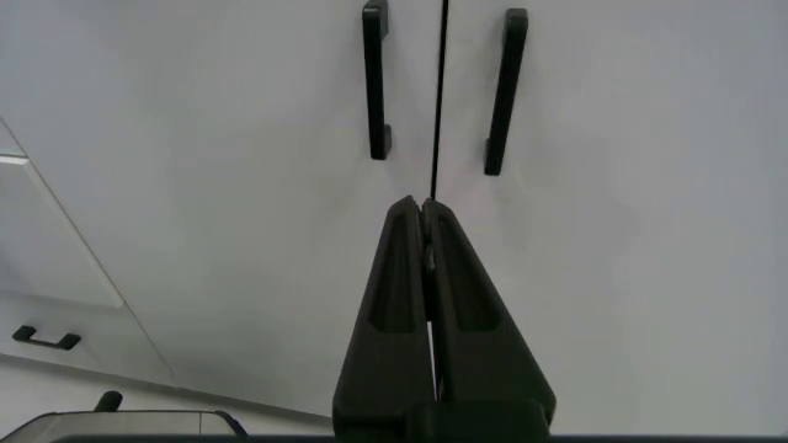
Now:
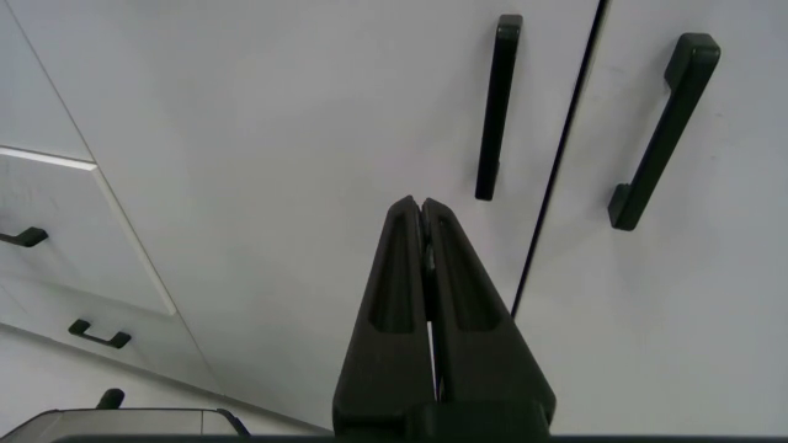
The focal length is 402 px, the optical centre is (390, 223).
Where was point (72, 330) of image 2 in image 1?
[16, 337]
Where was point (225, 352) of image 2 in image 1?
[177, 341]
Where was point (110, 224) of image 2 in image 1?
[47, 218]
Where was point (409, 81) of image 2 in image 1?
[304, 61]
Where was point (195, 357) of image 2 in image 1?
[147, 350]
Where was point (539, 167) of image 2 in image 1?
[424, 130]
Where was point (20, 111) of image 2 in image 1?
out of view
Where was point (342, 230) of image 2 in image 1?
[268, 204]
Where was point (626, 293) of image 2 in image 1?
[514, 237]
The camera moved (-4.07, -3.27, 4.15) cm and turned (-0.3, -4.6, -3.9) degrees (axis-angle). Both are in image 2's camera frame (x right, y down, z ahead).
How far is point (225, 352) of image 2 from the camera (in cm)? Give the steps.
In image 1: (177, 341)
Lens distortion: small
Corrected for the turn = (177, 341) rotated by (0.3, 4.6, 3.9) degrees = (210, 321)
Parallax in y = 321 - 352 = -31 px
Pixels from centre = 321 - 223 = 98 px
Depth = (focal length * move down - pixels from centre * move ahead) / parallax = (402 * (-3.27) - 98 * 4.15) / (-31) = (-1314.54 - 406.7) / (-31) = -1721.24 / (-31) = 55.5 cm
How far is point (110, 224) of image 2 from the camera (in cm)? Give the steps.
In image 1: (47, 218)
Lens distortion: small
Corrected for the turn = (47, 218) rotated by (0.3, 4.6, 3.9) degrees = (100, 195)
Parallax in y = 195 - 224 = -29 px
Pixels from centre = 195 - 223 = -28 px
Depth = (focal length * move down - pixels from centre * move ahead) / parallax = (402 * (-3.27) - (-28) * 4.15) / (-29) = (-1314.54 - (-116.2)) / (-29) = -1198.34 / (-29) = 41.3 cm
